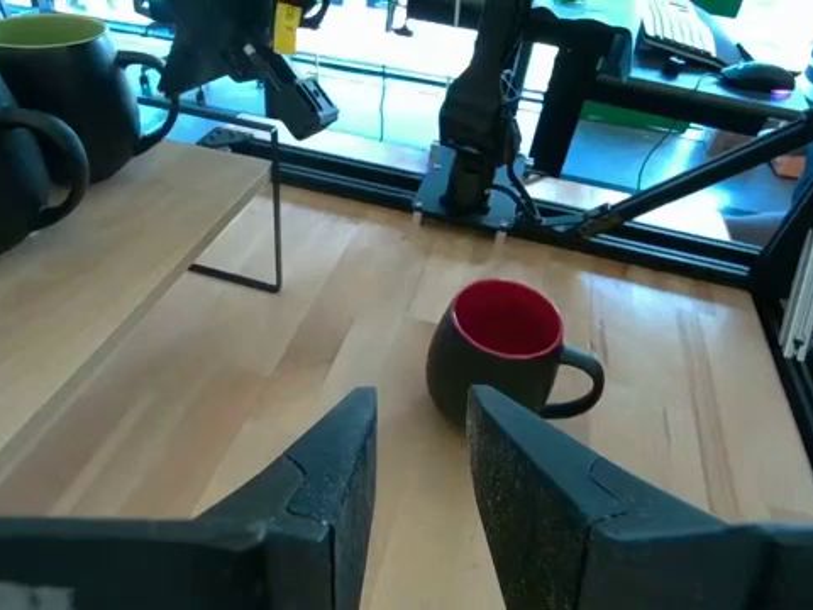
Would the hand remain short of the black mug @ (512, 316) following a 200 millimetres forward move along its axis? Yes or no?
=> yes
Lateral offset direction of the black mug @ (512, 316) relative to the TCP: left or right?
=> right
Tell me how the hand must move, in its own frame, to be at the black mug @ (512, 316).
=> 108 millimetres right, 105 millimetres down and 331 millimetres forward
